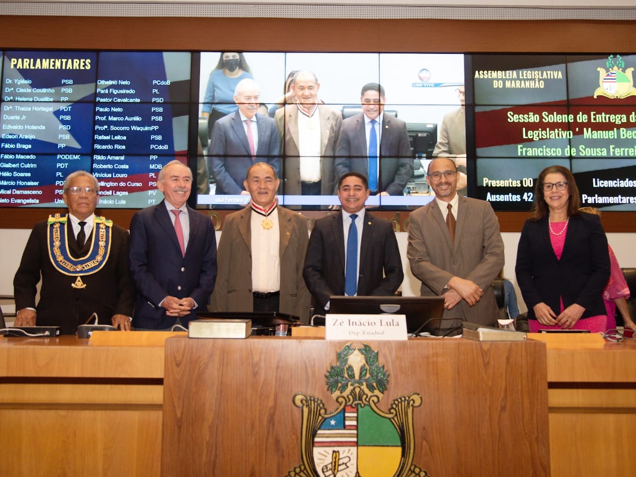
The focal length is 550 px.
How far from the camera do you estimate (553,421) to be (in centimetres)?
152

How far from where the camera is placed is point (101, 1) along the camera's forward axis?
6002mm

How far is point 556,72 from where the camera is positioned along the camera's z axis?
19.5 ft

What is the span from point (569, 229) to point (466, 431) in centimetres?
172

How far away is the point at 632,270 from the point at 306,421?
3.52m

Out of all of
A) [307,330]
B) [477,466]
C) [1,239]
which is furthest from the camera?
[1,239]

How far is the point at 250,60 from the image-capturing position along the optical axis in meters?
5.88

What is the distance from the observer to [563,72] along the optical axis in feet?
19.5

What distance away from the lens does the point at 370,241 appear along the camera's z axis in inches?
124

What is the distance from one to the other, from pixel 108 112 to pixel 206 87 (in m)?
1.07

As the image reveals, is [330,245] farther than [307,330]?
Yes

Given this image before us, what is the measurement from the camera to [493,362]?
52.4 inches

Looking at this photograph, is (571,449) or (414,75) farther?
(414,75)

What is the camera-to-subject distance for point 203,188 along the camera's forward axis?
5702mm

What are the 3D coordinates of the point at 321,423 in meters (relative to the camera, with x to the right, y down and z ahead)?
(0.01, 0.44, 1.31)

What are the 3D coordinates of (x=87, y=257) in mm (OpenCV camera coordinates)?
(-1207, 98, 2880)

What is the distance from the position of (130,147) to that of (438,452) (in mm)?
5225

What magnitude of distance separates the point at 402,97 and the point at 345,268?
10.7 feet

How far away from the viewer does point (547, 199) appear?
2790mm

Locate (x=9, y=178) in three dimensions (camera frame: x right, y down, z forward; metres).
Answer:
(-3.22, -0.63, 5.74)

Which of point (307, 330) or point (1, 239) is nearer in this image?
point (307, 330)

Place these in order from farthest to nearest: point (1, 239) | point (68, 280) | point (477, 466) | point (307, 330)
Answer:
point (1, 239) > point (68, 280) > point (307, 330) > point (477, 466)

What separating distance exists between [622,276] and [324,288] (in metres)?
1.70
